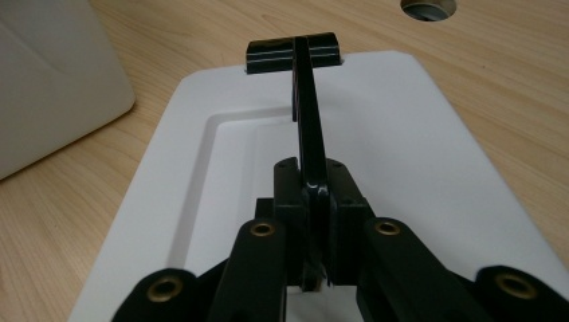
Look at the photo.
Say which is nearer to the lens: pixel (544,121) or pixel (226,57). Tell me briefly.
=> Looking at pixel (544,121) and pixel (226,57), what sits nearer the lens is pixel (544,121).
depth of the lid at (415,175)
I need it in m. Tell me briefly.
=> The range from the camera to the lid at (415,175) is 0.164m.
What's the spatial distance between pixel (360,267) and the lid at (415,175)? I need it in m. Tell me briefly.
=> The estimated distance from the lid at (415,175) to pixel (360,267) is 0.105m.
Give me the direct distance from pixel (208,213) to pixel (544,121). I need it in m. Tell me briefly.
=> A string stretched from pixel (208,213) to pixel (544,121) would measure 0.230m.
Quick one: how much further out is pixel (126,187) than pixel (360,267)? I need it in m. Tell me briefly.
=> Along the optical axis, pixel (126,187) is offset behind pixel (360,267) by 0.137m.
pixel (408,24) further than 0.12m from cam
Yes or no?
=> yes
